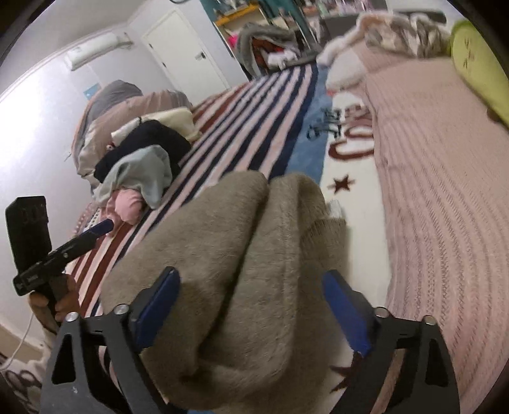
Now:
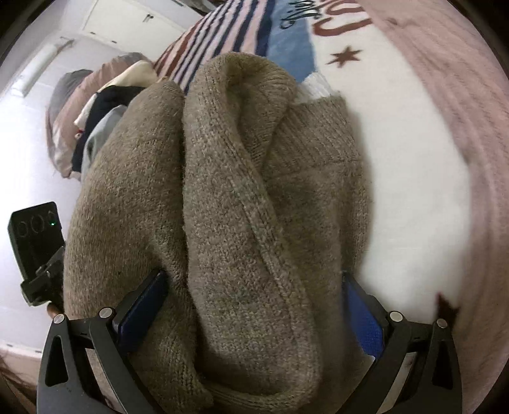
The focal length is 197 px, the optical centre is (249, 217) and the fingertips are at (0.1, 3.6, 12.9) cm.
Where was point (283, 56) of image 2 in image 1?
[300, 168]
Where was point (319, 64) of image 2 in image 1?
[323, 186]
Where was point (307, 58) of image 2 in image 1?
[316, 176]
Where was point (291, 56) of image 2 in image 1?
[306, 171]
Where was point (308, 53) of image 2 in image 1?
[318, 171]
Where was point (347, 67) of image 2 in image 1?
[340, 195]
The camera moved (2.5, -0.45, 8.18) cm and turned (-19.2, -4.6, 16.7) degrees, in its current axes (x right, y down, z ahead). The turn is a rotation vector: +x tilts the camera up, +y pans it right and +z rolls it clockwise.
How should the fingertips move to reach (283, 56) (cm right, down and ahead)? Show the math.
Match in image 1: (300, 168)
Lens distortion: too large to triangulate
Depth ≈ 18.1 cm
Right of the camera ≈ 4.1 cm
Down from the camera ≈ -19.9 cm
Offset = (right, down, depth) - fingertips = (4.1, -19.9, 18.1) - (0.1, 3.6, 12.9) = (4.0, -23.5, 5.2) cm
Between the fingers? no
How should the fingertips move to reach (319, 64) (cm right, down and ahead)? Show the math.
Match in image 1: (323, 186)
Lens distortion: too large to triangulate
Depth ≈ 14.6 cm
Right of the camera ≈ 7.1 cm
Down from the camera ≈ -15.5 cm
Offset = (right, down, depth) - fingertips = (7.1, -15.5, 14.6) - (0.1, 3.6, 12.9) = (7.0, -19.1, 1.7) cm
Between the fingers? no
